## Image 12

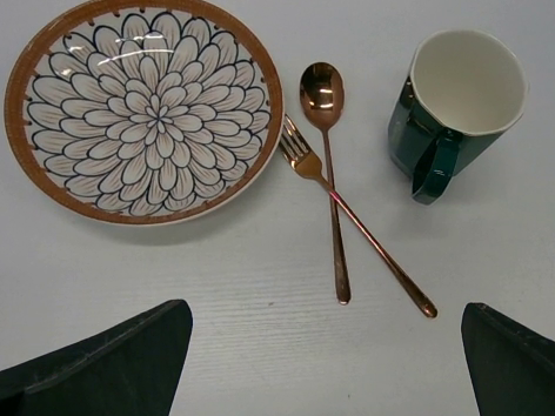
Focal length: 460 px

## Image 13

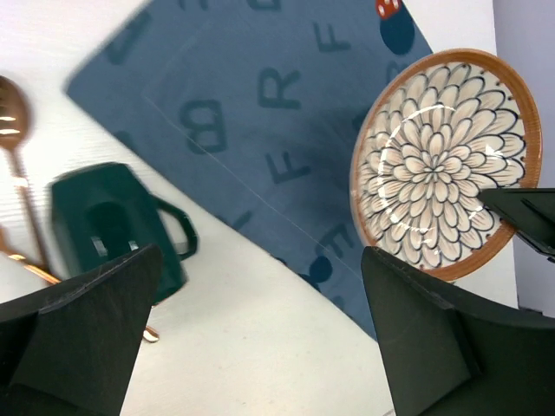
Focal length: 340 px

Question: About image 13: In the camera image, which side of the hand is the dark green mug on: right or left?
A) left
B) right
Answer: A

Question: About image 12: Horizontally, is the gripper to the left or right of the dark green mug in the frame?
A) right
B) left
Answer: B

